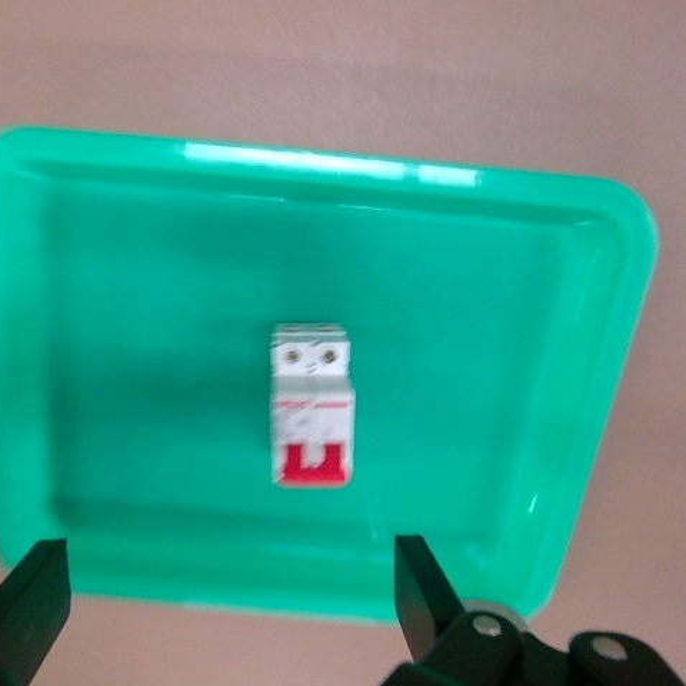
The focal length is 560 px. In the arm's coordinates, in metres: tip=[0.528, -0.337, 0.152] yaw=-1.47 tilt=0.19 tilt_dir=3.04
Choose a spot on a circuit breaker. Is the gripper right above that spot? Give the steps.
Circuit breaker: pixel (310, 353)
Spot straight below the gripper: (256, 366)
Gap right in the image ≈ 0.028 m
Gap up in the image ≈ 0.022 m
Image right, in the arm's axes = (cos(yaw), sin(yaw)) = (cos(-1.47), sin(-1.47)) = (0.101, -0.995)
Image up, in the arm's axes = (-sin(yaw), cos(yaw)) = (0.995, 0.101)
Move = gap right × image right + gap up × image up = 0.028 × (0.101, -0.995) + 0.022 × (0.995, 0.101) = (0.025, -0.026) m
Target = tip + move = (0.528, -0.337) + (0.025, -0.026) = (0.553, -0.363) m
Length of the move = √(0.025² + (-0.026)²) = 0.036 m
Lined up (within 0.02 m)? 0.036 ≥ 0.02, so no
